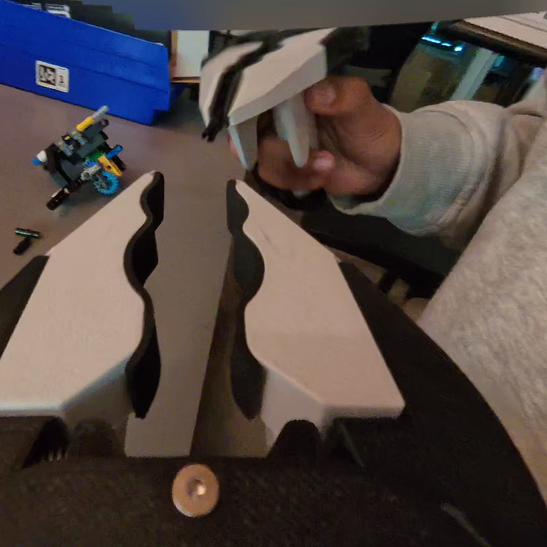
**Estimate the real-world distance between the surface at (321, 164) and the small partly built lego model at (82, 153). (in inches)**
8.0 in

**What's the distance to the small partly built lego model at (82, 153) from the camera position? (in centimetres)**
30.5 cm

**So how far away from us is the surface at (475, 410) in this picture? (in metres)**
0.074 m

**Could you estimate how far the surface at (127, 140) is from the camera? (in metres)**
0.427 m

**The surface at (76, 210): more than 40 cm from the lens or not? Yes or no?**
no

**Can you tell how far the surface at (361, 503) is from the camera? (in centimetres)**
5.7 cm

